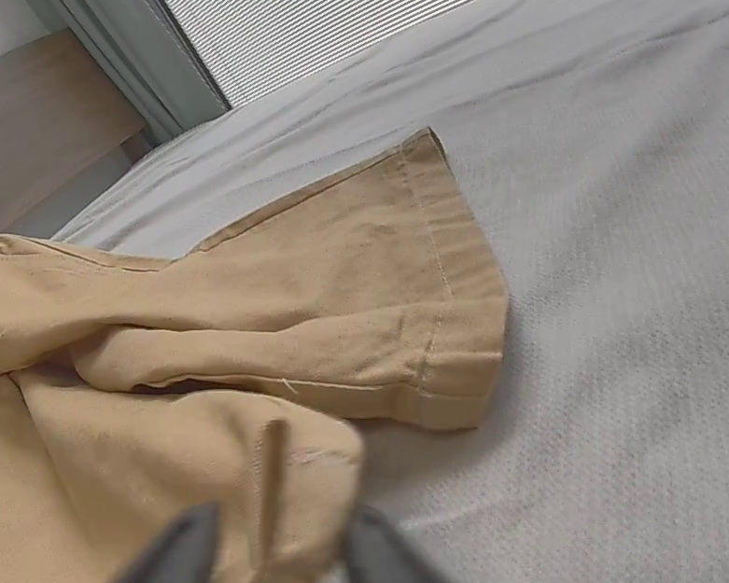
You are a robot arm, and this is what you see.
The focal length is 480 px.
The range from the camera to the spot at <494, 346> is 5.1 inches.
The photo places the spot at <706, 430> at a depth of 4.1 inches.
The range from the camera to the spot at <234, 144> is 29.6 inches.
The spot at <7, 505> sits 8.2 inches from the camera.
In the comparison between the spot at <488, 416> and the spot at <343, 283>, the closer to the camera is the spot at <488, 416>.
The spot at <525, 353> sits 6.0 inches from the camera.
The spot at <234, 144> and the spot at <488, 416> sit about 28.2 inches from each other.
